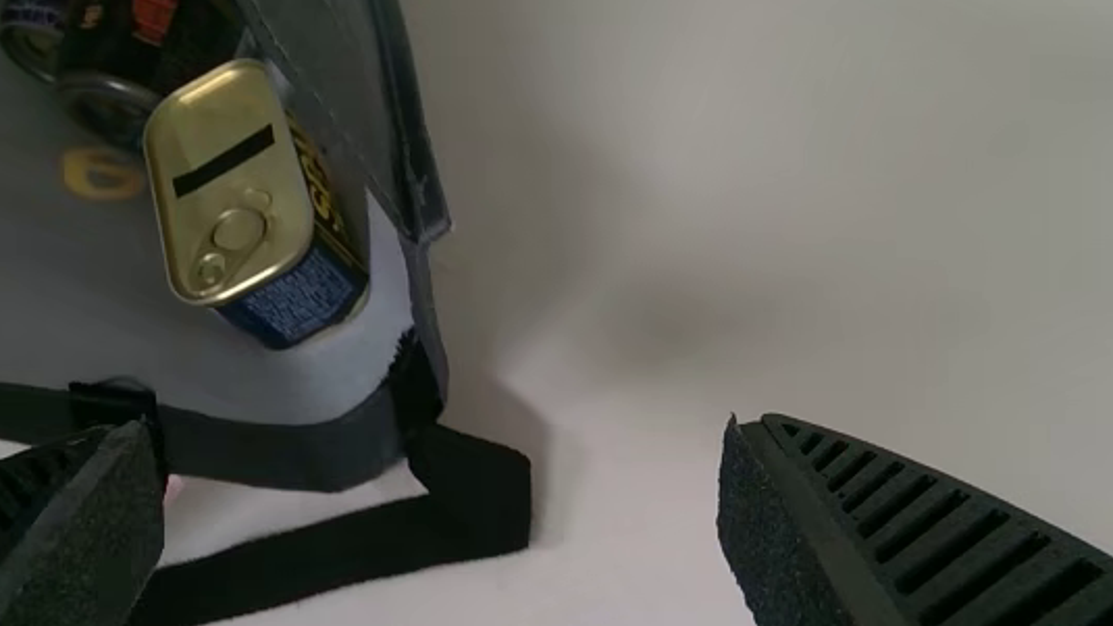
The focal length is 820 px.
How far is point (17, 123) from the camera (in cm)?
37.2
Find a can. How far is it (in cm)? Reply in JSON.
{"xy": [152, 15], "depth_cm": 31.5}
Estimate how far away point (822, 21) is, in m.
0.283
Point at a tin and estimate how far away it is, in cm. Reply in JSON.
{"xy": [254, 236], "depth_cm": 27.3}
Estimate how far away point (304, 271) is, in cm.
27.1
